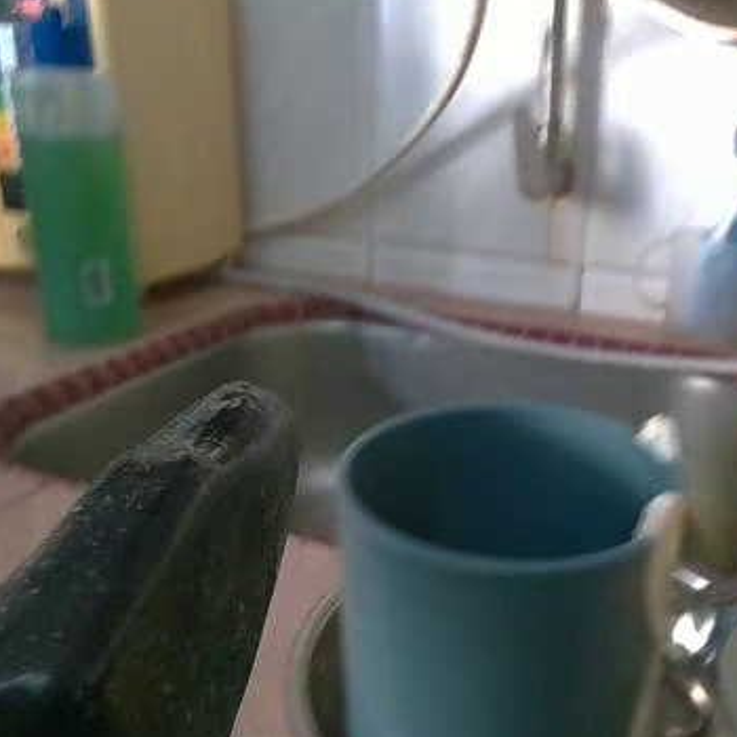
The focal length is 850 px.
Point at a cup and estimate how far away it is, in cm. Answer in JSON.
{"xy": [457, 641], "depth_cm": 16.8}
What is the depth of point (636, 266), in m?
0.668
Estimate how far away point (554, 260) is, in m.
0.688
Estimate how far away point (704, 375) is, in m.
0.579
